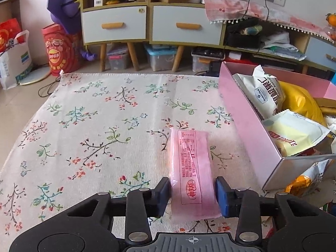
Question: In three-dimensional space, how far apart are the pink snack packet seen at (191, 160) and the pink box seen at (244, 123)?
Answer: ~8.5 cm.

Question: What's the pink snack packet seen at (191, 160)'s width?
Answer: ~3.2 cm.

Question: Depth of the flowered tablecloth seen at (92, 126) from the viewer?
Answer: ~21.1 cm.

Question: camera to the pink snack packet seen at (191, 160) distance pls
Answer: ~14.9 cm.

